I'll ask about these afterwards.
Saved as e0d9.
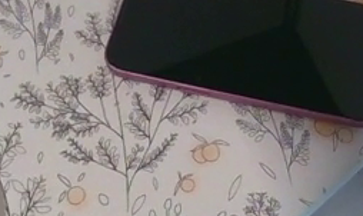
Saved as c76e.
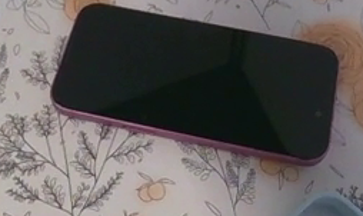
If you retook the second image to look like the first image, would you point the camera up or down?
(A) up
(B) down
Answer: (B)
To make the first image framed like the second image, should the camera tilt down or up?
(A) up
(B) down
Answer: (A)
